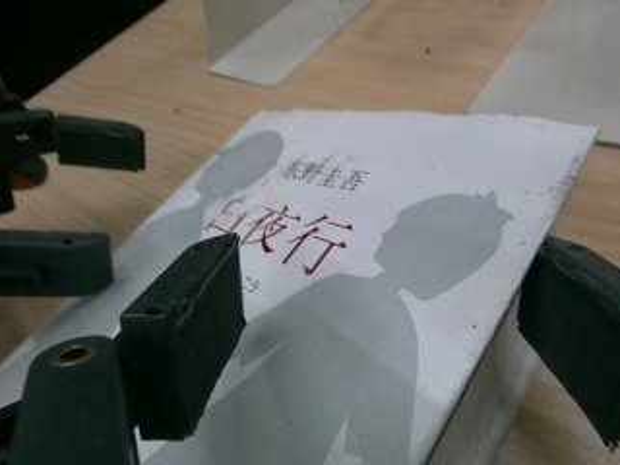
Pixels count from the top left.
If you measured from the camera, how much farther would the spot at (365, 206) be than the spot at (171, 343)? approximately 5.0 cm
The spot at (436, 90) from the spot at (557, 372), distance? approximately 18.1 cm
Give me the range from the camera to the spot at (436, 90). approximately 22.3 cm
